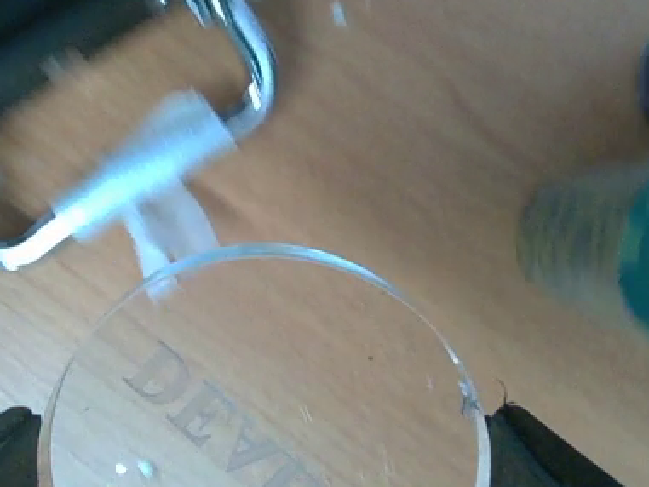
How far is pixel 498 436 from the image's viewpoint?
83 millimetres

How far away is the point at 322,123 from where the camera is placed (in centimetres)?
19.1

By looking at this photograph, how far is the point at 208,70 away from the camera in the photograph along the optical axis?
0.621ft

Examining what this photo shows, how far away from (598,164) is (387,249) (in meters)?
0.063

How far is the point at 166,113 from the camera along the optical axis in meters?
0.179

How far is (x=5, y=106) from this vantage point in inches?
7.10

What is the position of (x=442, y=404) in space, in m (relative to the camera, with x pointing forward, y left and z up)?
(0.090, -0.015, -0.021)

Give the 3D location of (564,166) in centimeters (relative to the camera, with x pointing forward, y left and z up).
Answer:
(19.3, -6.7, 2.2)

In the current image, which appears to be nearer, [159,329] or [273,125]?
[159,329]

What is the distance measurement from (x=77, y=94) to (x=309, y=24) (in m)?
0.071

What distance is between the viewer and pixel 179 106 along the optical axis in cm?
17.7

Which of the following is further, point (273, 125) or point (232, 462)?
point (273, 125)

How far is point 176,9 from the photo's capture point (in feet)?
0.617

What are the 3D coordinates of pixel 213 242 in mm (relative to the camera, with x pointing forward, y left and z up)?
(189, 32, 0)

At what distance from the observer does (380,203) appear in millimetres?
192

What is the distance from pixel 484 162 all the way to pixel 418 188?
20mm

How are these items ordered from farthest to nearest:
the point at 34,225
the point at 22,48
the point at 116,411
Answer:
the point at 34,225
the point at 22,48
the point at 116,411

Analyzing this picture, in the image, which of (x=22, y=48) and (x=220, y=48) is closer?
(x=22, y=48)

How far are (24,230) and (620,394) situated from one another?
176mm

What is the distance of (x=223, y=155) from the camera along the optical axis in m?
0.190

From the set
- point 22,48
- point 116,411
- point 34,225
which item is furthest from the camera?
point 34,225

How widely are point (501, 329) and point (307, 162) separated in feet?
0.235

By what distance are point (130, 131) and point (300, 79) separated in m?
0.052
